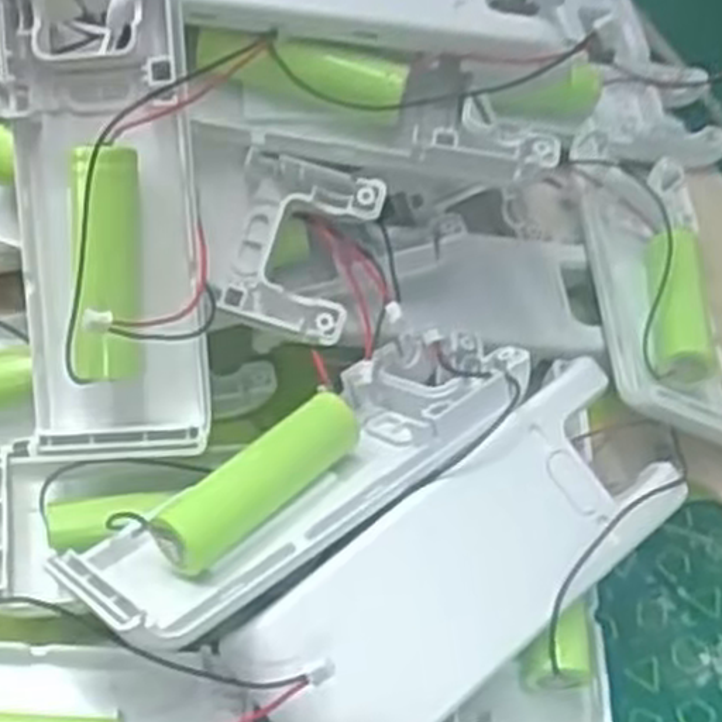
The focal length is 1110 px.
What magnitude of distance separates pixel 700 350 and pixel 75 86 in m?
0.16

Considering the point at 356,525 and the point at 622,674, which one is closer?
the point at 356,525

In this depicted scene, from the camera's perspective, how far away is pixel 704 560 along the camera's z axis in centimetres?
26.4

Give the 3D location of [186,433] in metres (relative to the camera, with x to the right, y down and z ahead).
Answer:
(-0.037, 0.016, 0.236)

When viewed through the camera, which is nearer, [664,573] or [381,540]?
[381,540]

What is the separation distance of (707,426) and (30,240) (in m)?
0.17

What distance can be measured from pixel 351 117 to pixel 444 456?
82mm

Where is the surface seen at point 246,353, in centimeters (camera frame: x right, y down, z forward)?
(-2.8, -0.2, 27.3)

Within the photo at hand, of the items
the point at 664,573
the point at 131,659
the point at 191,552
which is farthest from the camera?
the point at 664,573

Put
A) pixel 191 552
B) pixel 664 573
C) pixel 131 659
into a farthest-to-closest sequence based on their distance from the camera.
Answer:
pixel 664 573, pixel 131 659, pixel 191 552

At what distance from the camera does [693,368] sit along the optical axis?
27.8 centimetres

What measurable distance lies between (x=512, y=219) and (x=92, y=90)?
0.14m

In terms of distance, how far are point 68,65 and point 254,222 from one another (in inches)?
2.09

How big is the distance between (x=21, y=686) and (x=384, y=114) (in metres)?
0.15

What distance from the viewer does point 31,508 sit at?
0.823ft

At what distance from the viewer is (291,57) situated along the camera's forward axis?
9.84 inches

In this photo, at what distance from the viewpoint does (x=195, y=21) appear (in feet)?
0.80

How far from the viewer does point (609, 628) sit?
253 mm

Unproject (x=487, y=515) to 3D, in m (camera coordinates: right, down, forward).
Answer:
(0.026, 0.032, 0.227)

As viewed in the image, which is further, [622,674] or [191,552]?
[622,674]

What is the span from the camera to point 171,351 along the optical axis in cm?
22.9

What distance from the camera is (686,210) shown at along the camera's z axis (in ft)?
1.09

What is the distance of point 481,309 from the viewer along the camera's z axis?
0.947ft
